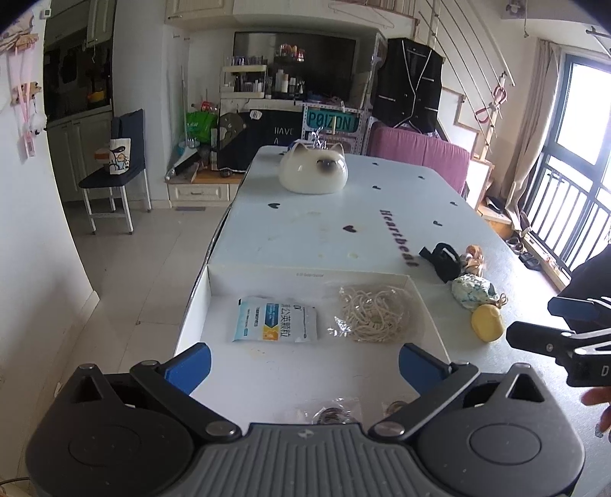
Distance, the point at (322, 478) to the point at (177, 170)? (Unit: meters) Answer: 2.26
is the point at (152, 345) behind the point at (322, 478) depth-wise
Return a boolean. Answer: True
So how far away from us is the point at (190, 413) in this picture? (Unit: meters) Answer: 0.06
